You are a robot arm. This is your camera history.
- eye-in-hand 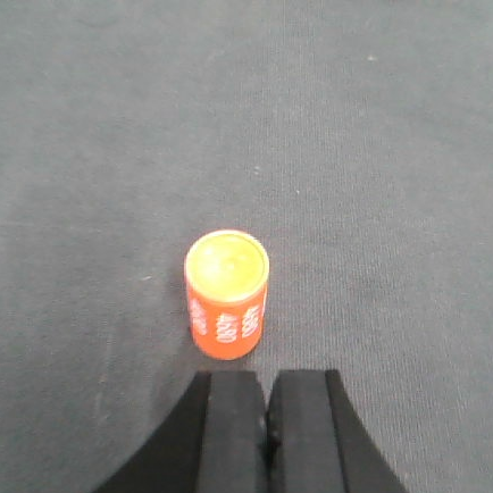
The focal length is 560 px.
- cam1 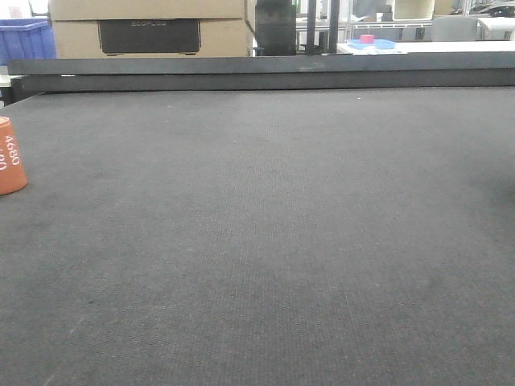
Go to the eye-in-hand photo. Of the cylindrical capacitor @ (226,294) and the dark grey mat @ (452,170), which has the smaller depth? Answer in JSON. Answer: {"value": "cylindrical capacitor"}
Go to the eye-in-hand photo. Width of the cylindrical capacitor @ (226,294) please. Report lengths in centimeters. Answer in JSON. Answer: {"value_cm": 4.4}
